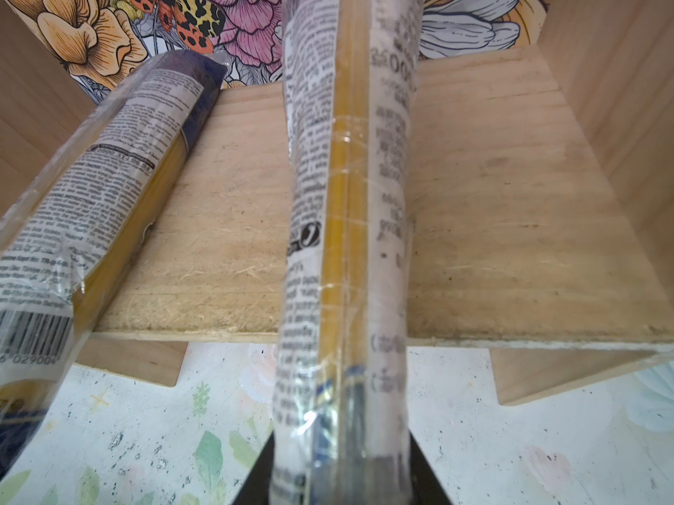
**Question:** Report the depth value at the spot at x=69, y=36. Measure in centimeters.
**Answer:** The camera is 49.8 cm from the spot at x=69, y=36.

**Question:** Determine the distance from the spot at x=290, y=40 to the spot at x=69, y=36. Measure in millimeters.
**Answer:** roughly 644 mm

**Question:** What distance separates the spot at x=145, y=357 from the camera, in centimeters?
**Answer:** 30.8 cm from the camera.

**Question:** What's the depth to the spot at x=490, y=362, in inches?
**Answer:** Maybe 11.8 in.

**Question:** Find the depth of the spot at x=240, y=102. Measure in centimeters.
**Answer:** Estimated at 23.4 cm.

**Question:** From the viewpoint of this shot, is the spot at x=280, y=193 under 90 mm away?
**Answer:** No

